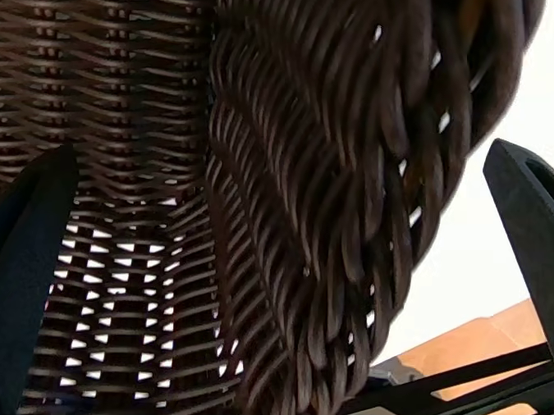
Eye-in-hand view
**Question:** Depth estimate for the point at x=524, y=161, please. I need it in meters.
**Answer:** 0.115

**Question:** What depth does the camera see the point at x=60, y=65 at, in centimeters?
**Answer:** 18.7

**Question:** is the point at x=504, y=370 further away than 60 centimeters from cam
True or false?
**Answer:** false

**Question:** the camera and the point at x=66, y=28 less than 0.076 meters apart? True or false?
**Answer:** false

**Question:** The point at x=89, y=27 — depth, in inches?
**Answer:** 7.1

